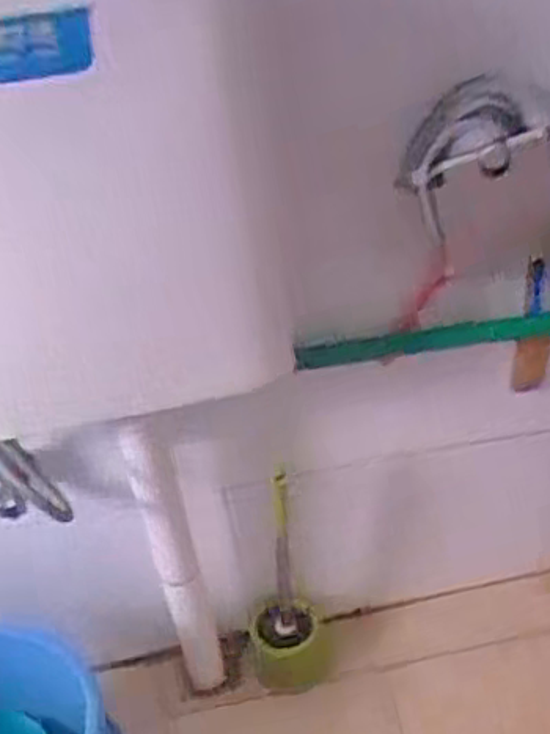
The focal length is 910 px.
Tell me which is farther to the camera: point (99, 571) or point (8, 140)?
point (99, 571)

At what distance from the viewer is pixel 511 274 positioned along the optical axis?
1.03m

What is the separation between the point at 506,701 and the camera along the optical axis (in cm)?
124.2

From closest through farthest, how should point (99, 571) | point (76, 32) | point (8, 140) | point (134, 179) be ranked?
point (76, 32) → point (8, 140) → point (134, 179) → point (99, 571)

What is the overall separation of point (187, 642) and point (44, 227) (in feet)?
2.04

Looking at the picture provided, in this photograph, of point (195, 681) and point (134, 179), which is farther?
point (195, 681)

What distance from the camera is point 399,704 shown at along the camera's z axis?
1268mm

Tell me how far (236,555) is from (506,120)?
0.63 metres

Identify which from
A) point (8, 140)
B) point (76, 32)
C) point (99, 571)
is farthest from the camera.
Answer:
point (99, 571)

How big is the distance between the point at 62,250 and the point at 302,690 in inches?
29.07

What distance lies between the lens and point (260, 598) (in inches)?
49.95

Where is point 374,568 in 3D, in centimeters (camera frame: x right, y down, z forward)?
(14.8, 30.0, 131.2)

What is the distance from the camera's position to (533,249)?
101.7 centimetres

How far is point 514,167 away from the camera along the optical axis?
0.92 metres

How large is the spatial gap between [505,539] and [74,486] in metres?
0.64

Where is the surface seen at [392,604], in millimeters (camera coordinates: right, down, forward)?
(184, 375, 1380)

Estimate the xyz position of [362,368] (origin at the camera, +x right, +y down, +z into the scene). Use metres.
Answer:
(0.104, 0.006, 1.077)

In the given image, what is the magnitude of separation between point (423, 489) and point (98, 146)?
0.63 m

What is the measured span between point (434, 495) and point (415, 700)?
1.022ft

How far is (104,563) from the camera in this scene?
4.250ft

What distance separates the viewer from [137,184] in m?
0.95

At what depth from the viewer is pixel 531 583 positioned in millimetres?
1387
